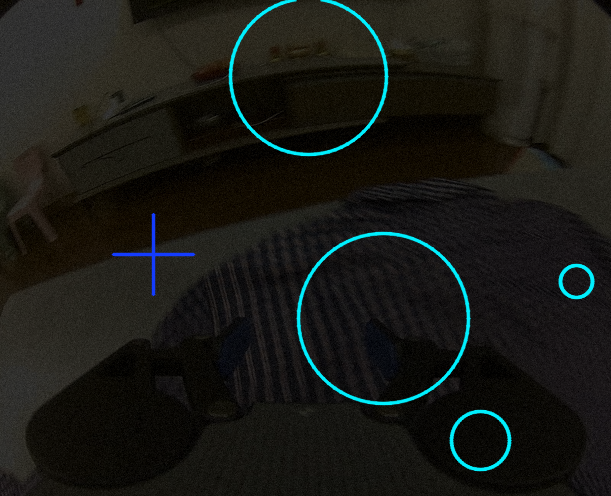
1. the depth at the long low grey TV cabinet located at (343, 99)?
roughly 104.2 cm
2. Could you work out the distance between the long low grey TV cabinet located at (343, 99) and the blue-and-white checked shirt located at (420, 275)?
roughly 106.4 cm
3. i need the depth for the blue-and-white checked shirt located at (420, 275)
roughly 22.6 cm
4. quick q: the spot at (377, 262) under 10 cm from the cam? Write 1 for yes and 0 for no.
0
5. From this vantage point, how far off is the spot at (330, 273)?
roughly 23.8 cm
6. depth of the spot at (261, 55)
roughly 107.6 cm
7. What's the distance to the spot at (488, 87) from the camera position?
roughly 103.5 cm
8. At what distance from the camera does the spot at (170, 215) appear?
roughly 105.8 cm
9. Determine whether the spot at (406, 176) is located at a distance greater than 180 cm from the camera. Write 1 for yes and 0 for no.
0
